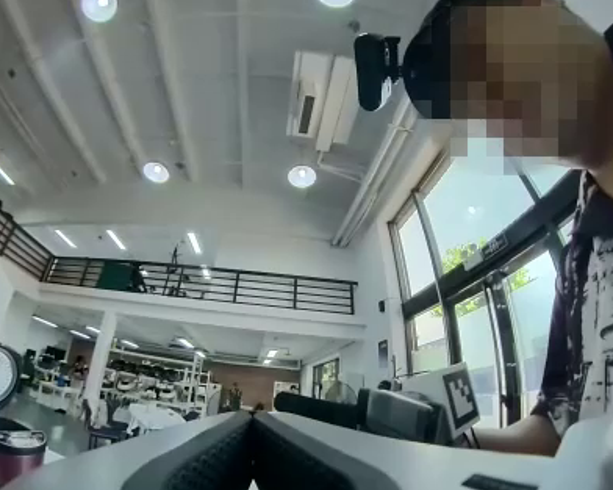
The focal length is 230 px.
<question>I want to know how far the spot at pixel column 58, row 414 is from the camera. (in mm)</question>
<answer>It's about 2196 millimetres away.</answer>
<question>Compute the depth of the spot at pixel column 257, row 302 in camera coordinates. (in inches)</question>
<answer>195.1 inches or so.</answer>
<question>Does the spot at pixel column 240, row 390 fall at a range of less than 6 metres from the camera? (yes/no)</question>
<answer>No</answer>
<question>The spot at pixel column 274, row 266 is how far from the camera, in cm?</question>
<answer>Roughly 552.7 centimetres.</answer>
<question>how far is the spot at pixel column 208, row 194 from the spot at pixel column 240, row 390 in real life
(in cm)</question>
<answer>approx 735.1 centimetres</answer>
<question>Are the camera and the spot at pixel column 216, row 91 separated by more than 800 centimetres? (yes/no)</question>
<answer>No</answer>
